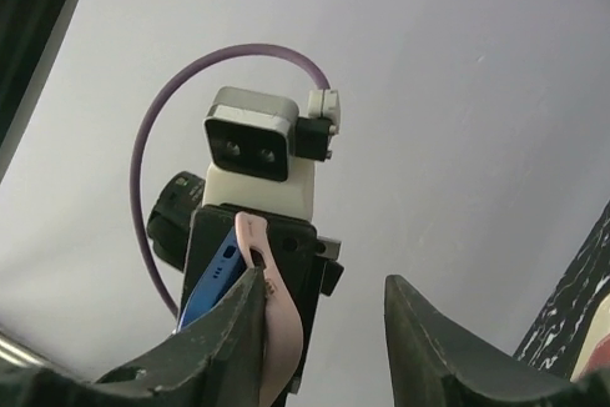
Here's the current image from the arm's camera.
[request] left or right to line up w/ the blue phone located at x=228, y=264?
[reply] Left
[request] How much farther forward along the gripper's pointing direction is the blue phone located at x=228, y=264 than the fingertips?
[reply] 4.0cm
